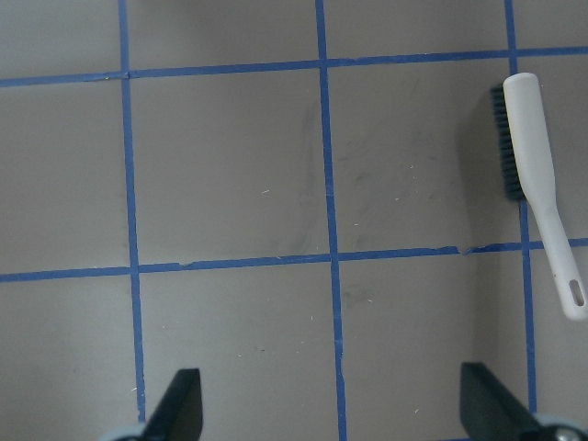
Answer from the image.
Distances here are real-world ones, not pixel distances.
the spot at pixel column 448, row 346 distance from the spot at pixel column 310, row 427 = 0.197 meters
distance camera to the spot at pixel column 310, row 427 = 0.523 meters
camera-to-spot at pixel column 116, row 144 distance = 0.519 meters
range the spot at pixel column 73, row 386 to the spot at pixel column 84, row 331 = 0.069 meters
